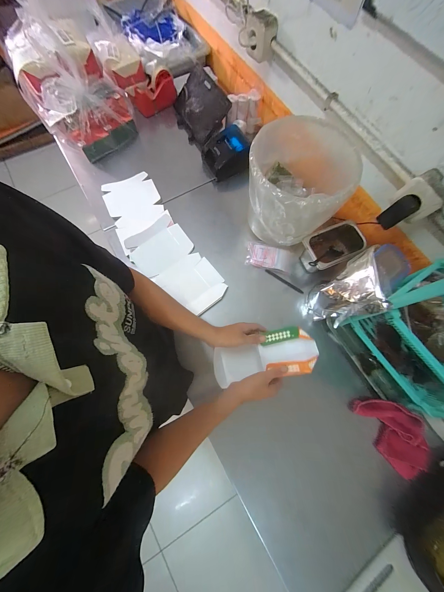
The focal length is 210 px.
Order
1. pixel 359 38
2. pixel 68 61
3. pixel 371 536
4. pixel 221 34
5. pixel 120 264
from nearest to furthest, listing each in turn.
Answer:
1. pixel 120 264
2. pixel 359 38
3. pixel 371 536
4. pixel 68 61
5. pixel 221 34

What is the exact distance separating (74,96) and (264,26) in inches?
23.49

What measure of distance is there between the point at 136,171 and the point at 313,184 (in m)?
0.64

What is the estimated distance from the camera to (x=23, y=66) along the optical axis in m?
0.67

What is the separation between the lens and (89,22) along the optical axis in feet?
2.58

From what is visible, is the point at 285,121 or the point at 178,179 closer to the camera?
the point at 285,121

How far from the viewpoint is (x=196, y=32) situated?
849 mm

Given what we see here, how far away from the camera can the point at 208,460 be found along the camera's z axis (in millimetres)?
1234

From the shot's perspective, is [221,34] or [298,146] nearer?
[298,146]

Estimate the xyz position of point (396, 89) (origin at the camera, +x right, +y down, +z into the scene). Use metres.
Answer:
(0.360, -0.425, 0.439)

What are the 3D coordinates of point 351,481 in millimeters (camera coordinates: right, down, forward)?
(324, 465, 535)

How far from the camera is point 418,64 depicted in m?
0.39

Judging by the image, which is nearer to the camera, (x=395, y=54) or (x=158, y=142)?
(x=395, y=54)

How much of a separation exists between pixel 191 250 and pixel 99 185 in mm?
432

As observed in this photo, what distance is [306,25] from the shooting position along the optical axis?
513 mm

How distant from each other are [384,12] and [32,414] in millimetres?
782

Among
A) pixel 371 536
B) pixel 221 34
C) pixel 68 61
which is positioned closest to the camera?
pixel 371 536

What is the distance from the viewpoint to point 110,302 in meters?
0.29

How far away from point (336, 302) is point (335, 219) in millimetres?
299

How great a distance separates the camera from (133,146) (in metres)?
0.81

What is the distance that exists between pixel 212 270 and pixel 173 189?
357 millimetres

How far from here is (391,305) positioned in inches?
17.26

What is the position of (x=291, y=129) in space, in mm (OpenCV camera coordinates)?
(181, -432, 554)
